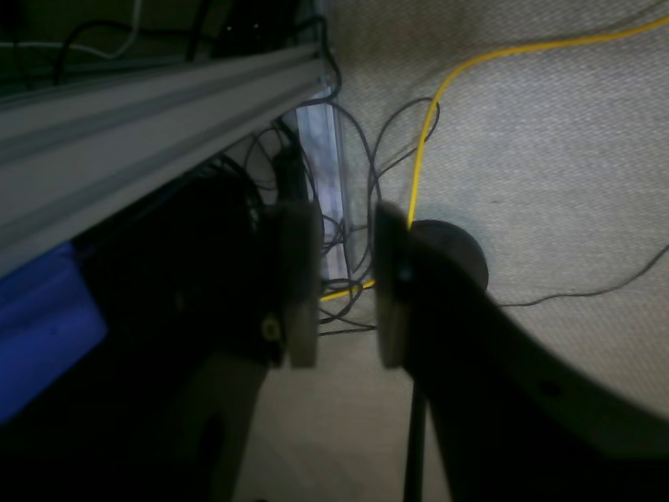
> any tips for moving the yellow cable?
Free it from the tangled wires first, don't yank
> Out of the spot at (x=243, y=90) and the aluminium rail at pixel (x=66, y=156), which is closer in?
The aluminium rail at pixel (x=66, y=156)
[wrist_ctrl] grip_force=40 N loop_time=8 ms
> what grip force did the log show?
The log showed a grip force of 40 N.
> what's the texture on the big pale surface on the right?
Fine, woven-looking or speckled grain
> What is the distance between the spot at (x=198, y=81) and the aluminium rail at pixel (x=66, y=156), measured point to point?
Around 0.127 meters
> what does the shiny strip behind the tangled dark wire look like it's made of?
Bare metal, probably aluminium
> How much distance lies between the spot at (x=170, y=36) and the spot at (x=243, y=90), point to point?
Around 0.393 meters
